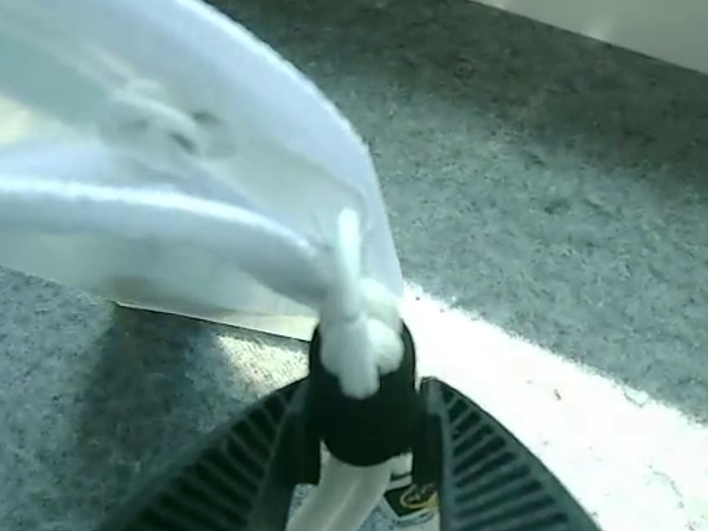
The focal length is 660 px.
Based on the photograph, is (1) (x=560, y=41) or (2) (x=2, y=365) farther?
(1) (x=560, y=41)

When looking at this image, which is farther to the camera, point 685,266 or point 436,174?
point 436,174

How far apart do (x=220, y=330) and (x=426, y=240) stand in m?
0.10

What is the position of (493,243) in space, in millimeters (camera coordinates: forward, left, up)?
(298, -63, 10)

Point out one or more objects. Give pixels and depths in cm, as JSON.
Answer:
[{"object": "black zipper slider", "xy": [358, 419], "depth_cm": 11.8}]

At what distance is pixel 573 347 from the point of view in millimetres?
265

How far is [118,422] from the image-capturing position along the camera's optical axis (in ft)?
0.81

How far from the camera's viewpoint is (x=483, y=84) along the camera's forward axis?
36.5 centimetres

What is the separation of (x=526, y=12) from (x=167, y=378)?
0.30m

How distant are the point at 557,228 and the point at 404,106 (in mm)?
109

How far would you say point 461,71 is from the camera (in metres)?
0.37

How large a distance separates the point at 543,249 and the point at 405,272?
64 mm

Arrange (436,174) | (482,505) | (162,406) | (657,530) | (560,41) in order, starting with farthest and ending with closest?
(560,41), (436,174), (162,406), (657,530), (482,505)

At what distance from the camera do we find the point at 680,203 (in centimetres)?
31.0

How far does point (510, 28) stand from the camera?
0.40 m

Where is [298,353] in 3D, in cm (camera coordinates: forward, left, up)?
(26.4, 2.2, -3.5)

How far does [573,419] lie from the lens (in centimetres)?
24.6

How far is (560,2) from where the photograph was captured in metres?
0.39
